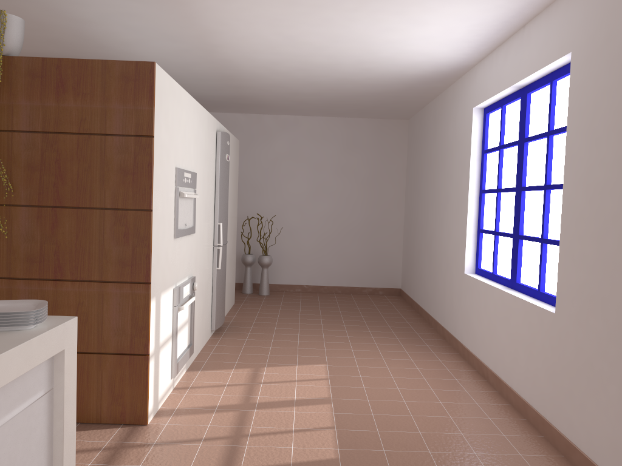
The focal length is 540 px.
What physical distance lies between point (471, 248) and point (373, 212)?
10.00 ft

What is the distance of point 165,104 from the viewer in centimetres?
314

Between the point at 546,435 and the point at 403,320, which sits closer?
the point at 546,435

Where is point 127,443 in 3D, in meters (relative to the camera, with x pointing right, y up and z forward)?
(-0.95, -1.09, 2.78)

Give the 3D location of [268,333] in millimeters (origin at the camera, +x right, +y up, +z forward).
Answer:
(-408, -972, 5206)

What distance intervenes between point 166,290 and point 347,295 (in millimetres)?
4525

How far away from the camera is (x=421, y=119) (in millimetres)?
6714

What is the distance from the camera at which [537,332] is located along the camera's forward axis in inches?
126

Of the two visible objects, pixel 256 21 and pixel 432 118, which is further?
pixel 432 118

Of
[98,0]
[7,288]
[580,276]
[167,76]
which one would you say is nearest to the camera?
[580,276]

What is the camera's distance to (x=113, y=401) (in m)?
2.99

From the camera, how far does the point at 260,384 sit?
12.2 feet

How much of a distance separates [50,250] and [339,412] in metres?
1.92

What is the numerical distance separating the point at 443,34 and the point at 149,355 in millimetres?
2899

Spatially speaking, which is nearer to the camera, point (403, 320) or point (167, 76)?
point (167, 76)

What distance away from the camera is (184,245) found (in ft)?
12.3

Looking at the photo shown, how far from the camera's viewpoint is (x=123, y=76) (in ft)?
9.49

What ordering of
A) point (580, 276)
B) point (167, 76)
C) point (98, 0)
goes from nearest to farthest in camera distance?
1. point (580, 276)
2. point (167, 76)
3. point (98, 0)

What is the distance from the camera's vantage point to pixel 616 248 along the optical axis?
95.6 inches

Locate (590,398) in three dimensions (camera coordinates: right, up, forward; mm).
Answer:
(1347, -800, 2595)

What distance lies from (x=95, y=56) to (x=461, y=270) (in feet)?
12.3

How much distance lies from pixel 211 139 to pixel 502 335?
283cm

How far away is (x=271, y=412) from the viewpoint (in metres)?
3.25
